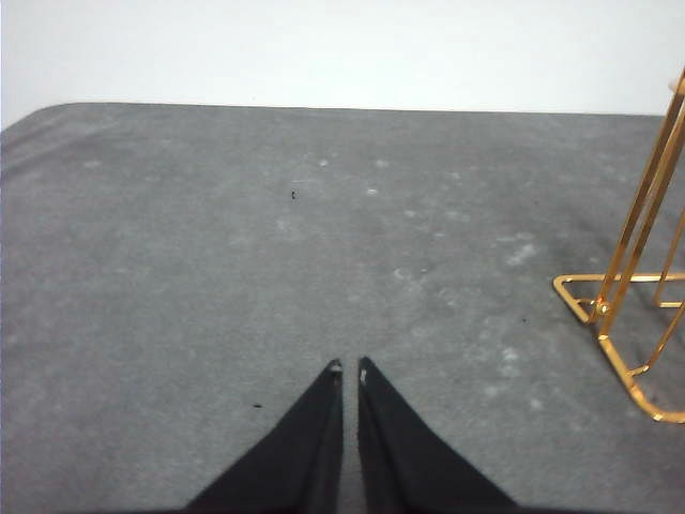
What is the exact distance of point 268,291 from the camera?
0.340 m

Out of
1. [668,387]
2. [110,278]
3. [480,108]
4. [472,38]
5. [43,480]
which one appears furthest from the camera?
[480,108]

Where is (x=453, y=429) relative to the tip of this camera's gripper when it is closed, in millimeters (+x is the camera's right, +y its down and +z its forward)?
(52, 59, 129)

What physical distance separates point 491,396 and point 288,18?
54.3 cm

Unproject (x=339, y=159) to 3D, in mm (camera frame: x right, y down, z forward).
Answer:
(-12, -110, 542)

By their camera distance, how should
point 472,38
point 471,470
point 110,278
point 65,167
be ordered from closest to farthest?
1. point 471,470
2. point 110,278
3. point 65,167
4. point 472,38

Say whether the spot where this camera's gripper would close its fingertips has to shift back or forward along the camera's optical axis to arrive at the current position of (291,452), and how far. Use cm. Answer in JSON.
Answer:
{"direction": "back", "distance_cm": 4.2}

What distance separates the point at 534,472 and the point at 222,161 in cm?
42.2

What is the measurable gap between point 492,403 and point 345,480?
9.3cm

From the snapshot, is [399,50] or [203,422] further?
[399,50]

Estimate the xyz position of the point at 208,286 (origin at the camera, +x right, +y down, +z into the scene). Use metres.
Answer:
(-0.100, 0.020, 0.341)

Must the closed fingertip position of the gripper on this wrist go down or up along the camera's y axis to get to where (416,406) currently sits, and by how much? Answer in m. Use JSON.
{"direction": "down", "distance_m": 0.051}

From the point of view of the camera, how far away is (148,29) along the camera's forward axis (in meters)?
0.622

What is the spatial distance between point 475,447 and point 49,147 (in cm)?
53.5

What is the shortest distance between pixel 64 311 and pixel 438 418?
0.797 feet

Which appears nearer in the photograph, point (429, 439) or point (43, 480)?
point (429, 439)

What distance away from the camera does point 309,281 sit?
352mm

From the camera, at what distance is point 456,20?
0.633 metres

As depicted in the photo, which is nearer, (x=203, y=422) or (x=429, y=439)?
(x=429, y=439)

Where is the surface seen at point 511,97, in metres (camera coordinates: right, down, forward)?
(0.228, -0.227, 0.693)

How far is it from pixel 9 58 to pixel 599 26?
775 mm

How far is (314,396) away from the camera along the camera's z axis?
0.333 feet

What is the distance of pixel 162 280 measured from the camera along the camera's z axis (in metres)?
0.346

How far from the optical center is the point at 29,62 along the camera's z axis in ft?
2.083

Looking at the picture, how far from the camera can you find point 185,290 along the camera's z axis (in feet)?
1.106

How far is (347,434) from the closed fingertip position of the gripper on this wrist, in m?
0.137

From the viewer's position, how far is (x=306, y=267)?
366mm
